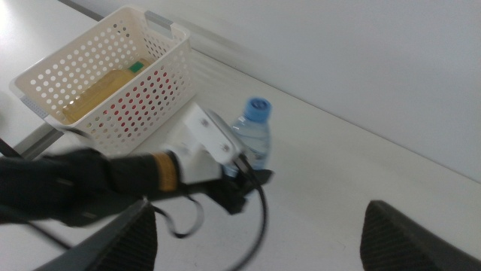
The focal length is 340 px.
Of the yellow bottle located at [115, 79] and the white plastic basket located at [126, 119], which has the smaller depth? white plastic basket
